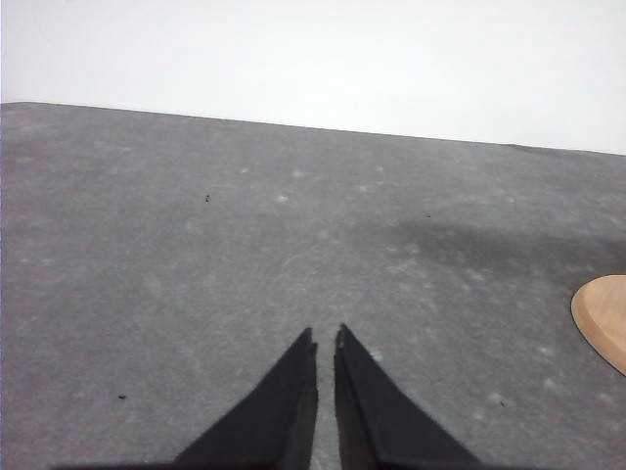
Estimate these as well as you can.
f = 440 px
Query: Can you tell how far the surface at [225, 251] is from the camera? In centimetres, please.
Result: 38.6 cm.
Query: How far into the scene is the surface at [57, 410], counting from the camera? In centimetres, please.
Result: 23.7 cm.
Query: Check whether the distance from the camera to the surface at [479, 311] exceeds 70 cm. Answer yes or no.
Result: No.
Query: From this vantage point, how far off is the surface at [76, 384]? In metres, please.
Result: 0.253 m.
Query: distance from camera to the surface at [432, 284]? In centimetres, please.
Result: 37.6 cm.
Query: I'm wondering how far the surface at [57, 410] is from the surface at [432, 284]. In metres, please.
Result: 0.276 m.
